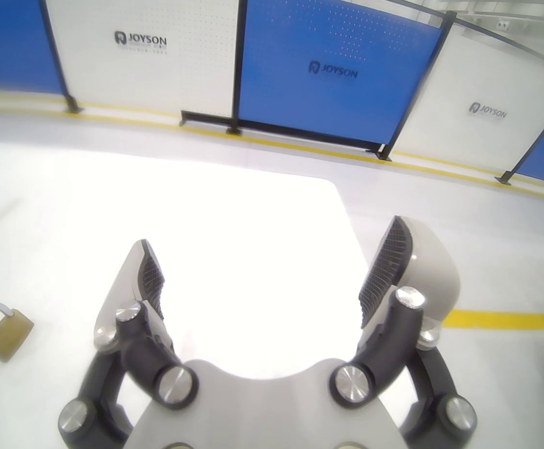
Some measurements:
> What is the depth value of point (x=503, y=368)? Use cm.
97.9
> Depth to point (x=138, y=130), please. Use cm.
189.6
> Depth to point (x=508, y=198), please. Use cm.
219.7
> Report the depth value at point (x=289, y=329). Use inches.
11.1
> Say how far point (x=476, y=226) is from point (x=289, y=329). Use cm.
217.7
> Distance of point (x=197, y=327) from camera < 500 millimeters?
yes
